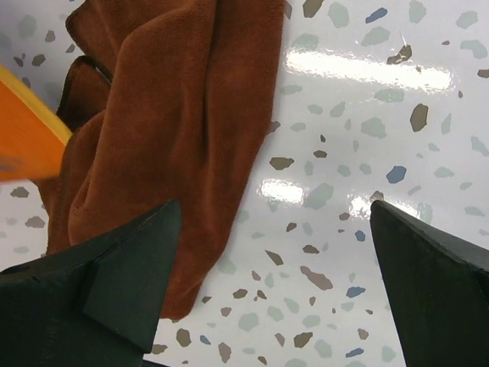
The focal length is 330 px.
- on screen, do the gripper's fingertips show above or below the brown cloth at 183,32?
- In the picture, the gripper's fingertips are below the brown cloth at 183,32.
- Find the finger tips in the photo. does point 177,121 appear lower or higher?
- Point 177,121 is higher in the photo.
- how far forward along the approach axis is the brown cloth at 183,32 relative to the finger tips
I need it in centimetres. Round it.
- Looks like 13 cm.
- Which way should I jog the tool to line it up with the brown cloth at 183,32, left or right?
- I'd say left.
